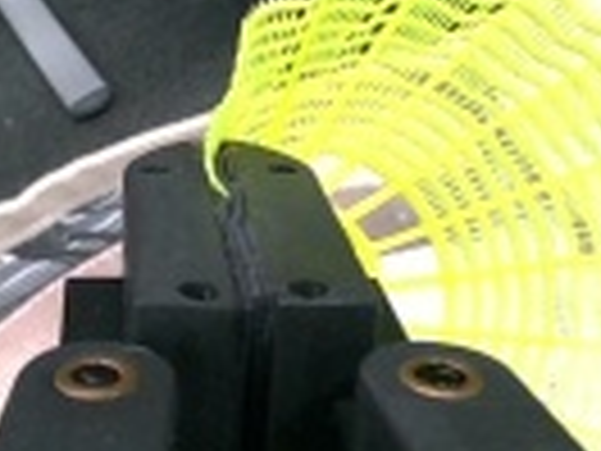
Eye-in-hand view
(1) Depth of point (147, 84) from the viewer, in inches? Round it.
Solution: 59
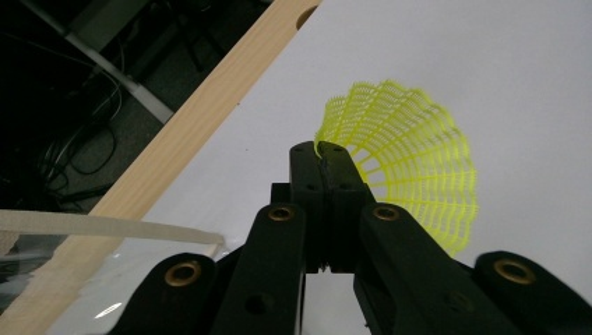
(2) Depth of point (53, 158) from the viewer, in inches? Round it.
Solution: 61
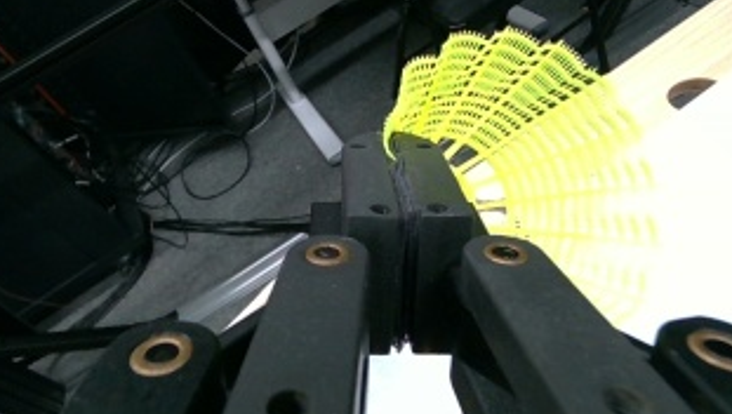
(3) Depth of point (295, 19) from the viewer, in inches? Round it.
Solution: 64
